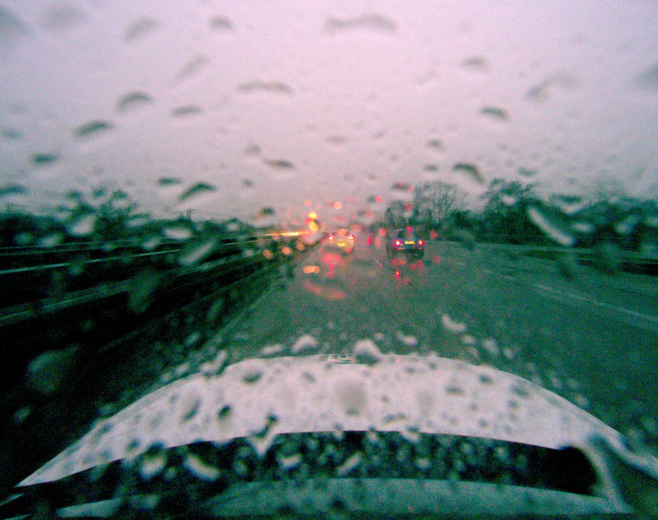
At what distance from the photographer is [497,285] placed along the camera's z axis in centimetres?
871

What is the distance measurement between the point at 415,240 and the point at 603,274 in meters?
7.72

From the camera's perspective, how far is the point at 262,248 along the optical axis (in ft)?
46.3

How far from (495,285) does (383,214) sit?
27.9 ft

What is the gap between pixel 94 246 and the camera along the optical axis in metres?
5.84

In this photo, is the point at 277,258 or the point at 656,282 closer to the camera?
the point at 656,282

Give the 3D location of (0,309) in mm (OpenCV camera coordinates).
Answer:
(-3888, 559, 4226)

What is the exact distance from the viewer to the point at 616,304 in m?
6.37

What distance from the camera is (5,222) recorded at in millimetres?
39916

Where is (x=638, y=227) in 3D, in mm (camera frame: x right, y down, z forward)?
(19728, -2022, 20554)

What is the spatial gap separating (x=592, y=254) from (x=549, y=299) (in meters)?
12.5

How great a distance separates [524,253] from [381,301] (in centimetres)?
1404

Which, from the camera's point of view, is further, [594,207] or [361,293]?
[594,207]

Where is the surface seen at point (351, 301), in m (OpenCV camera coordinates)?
(0.49, 0.83, 7.09)

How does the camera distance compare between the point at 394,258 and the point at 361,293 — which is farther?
the point at 394,258

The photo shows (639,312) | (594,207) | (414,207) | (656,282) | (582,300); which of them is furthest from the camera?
(594,207)

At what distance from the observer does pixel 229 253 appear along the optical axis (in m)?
10.2

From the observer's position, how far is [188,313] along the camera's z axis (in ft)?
20.8

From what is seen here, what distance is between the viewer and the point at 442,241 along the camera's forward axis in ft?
53.8

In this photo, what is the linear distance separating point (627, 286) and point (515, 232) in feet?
99.3

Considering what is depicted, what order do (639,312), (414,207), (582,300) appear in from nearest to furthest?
(639,312) < (582,300) < (414,207)

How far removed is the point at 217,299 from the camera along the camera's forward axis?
24.8ft

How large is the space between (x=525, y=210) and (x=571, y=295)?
32.0 metres
